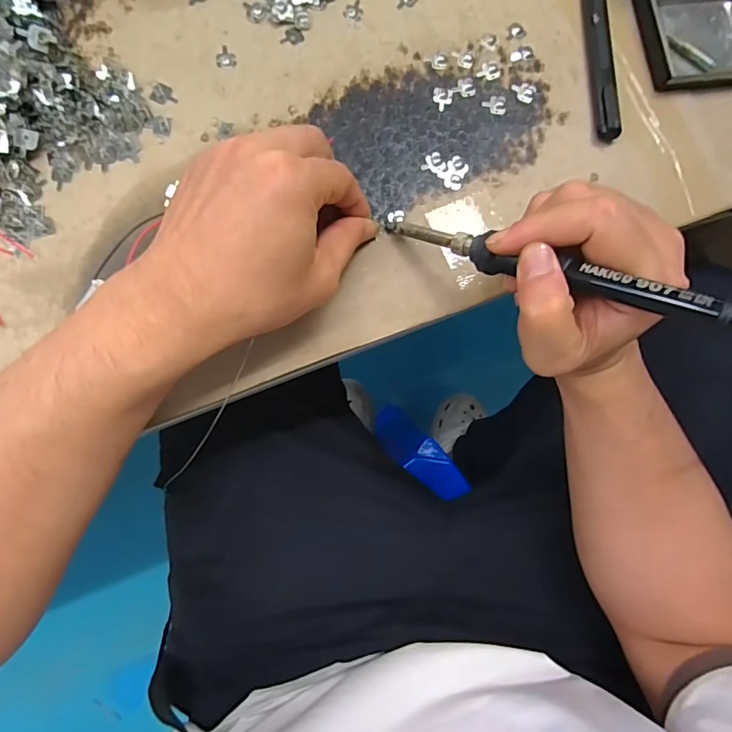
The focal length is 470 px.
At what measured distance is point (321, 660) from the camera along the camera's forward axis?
0.361 meters

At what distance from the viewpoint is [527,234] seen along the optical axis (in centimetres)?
21.5

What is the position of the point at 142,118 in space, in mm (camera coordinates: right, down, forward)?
(-137, -152, 284)

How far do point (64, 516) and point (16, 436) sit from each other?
1.80 inches

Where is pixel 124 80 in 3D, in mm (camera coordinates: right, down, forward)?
(-148, -175, 284)

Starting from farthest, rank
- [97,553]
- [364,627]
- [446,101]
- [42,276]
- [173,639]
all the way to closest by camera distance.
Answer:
[97,553], [173,639], [364,627], [446,101], [42,276]

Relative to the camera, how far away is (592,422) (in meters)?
0.286

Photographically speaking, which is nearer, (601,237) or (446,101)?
(601,237)

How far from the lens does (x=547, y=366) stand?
0.750 ft

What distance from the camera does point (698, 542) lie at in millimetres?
293

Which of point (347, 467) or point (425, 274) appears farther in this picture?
point (347, 467)

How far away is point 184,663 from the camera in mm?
394

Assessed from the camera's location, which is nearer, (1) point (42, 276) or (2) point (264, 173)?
(2) point (264, 173)

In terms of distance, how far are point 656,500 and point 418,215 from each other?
0.232 metres

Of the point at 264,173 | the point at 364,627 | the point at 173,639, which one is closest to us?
the point at 264,173

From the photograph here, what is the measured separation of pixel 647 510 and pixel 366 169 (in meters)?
0.279

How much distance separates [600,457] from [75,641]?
44.37 inches

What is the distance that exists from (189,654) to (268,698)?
0.296 feet

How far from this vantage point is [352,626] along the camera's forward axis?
1.197 ft

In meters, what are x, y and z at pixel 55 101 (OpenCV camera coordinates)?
(-0.183, -0.156, 0.274)

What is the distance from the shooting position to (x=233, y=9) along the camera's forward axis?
0.299 m

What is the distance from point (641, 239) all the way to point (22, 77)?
1.129 feet

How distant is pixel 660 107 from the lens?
1.034 feet
